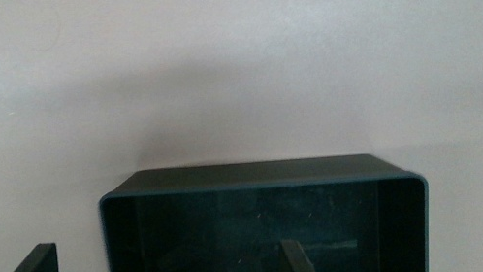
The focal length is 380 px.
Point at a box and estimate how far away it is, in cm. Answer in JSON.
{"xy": [194, 234], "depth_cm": 48.8}
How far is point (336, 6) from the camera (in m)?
0.425
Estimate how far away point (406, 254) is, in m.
0.388
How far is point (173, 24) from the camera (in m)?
0.449
